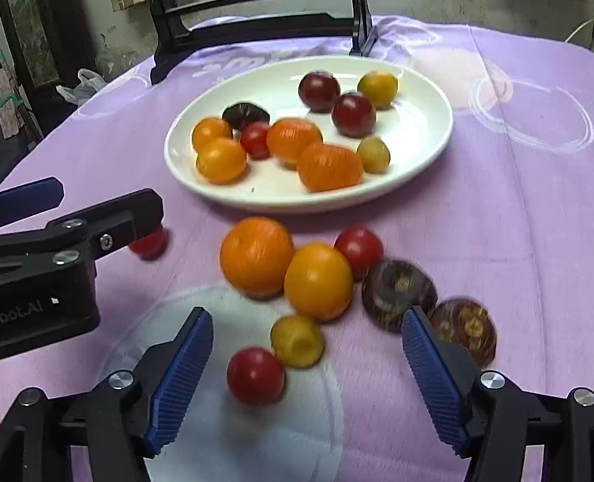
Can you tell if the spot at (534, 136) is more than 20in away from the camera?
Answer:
no
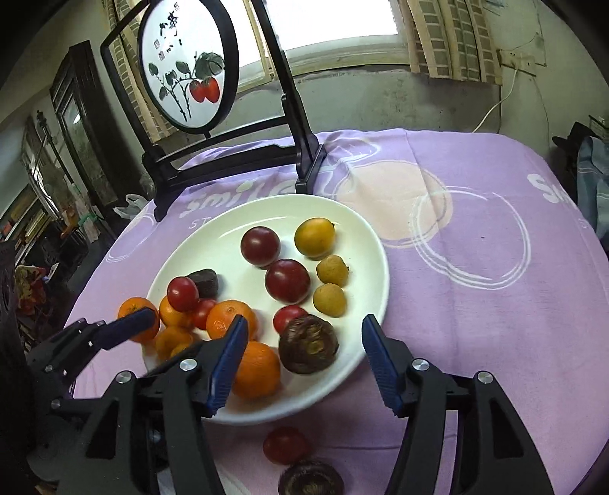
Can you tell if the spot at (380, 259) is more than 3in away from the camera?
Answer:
yes
